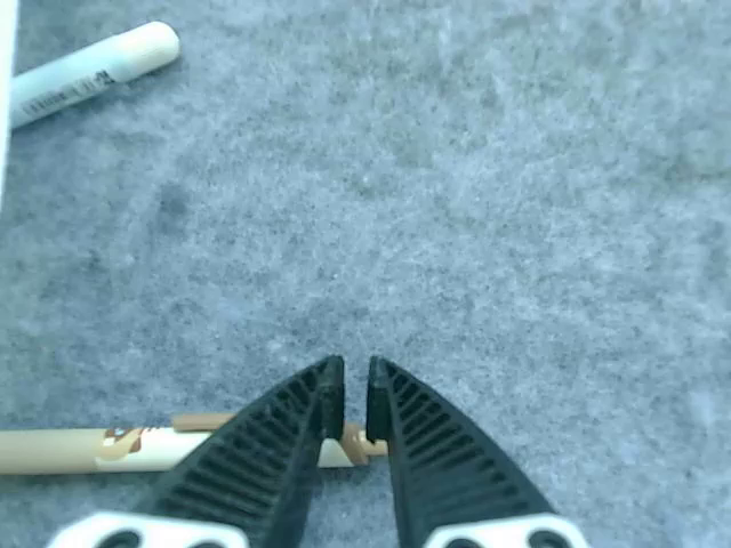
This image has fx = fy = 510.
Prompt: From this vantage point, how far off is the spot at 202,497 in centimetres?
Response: The spot at 202,497 sits about 8.1 cm away.

